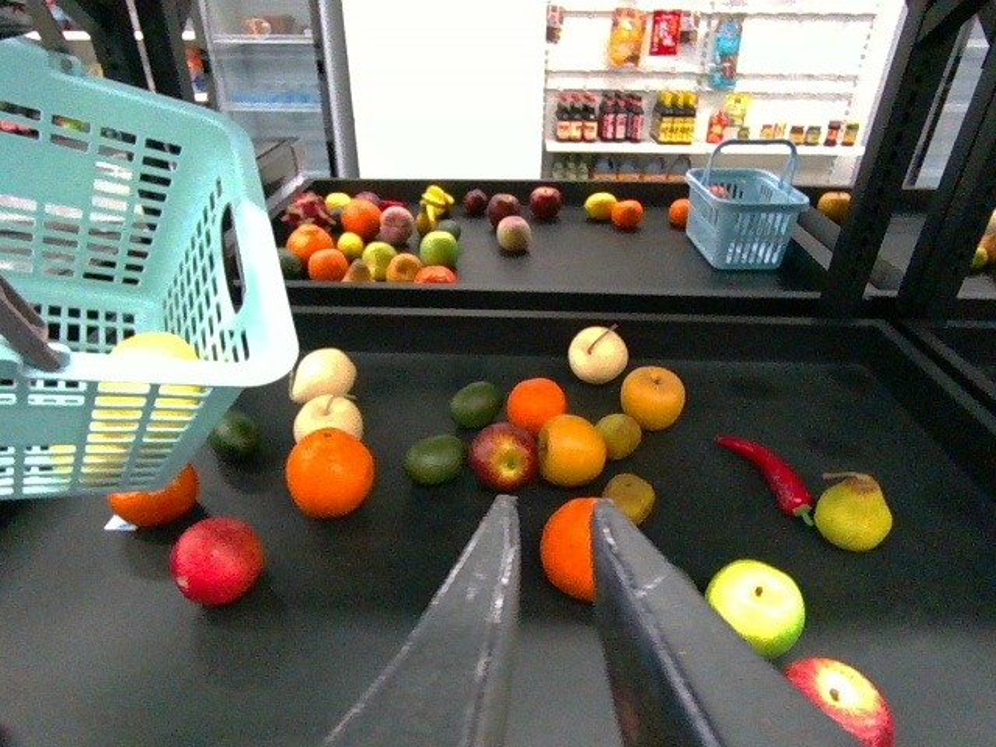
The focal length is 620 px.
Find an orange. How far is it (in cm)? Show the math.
Pixel: (330, 466)
Edges: (285, 473), (374, 473)
Size in the image = 374 - 285 = 89 px
Actual size: about 9.3 cm
Depth = focal length * actual size / size in the image = 620 * 9.3 / 89 = 64.8 cm
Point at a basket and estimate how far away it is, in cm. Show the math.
Pixel: (126, 182)
Edges: (148, 92), (148, 487)
Size in the image = 487 - 92 = 395 px
Actual size: about 29.6 cm
Depth = focal length * actual size / size in the image = 620 * 29.6 / 395 = 46.5 cm
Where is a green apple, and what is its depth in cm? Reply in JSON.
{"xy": [752, 595], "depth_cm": 53.1}
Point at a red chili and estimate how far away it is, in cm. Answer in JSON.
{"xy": [786, 486], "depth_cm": 70.0}
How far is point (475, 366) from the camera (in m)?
0.952
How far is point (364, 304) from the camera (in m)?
1.057
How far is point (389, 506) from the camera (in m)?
0.699
